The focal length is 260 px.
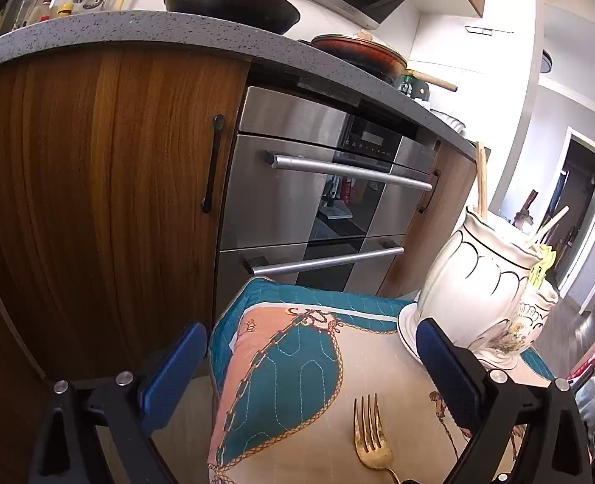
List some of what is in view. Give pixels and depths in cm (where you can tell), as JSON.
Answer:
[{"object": "white ceramic utensil holder", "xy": [478, 287], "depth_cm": 16.3}, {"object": "counter", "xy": [142, 32]}, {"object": "steel oven", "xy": [325, 210], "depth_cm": 56.0}, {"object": "wooden cabinet door", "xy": [100, 193], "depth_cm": 29.3}]

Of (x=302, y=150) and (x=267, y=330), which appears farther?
(x=302, y=150)

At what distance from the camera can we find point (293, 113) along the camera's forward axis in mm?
399

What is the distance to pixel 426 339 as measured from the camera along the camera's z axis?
0.10 meters

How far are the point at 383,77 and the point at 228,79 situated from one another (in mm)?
595

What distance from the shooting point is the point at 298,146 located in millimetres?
439

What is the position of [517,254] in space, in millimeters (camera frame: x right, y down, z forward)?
(162, 8, 143)

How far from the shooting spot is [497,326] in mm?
164

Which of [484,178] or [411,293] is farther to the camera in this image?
[411,293]

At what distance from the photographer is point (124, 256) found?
14.17 inches

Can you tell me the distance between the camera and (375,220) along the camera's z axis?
0.68 meters

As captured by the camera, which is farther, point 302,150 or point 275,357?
point 302,150

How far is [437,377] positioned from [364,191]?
21.72 inches

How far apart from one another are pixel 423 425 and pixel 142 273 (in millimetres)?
450

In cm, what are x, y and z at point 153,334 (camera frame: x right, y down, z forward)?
(-30.8, 19.2, 46.8)

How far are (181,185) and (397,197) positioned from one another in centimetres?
55.3

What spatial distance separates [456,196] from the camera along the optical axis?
2.966 ft

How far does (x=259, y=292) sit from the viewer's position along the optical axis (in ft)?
0.90
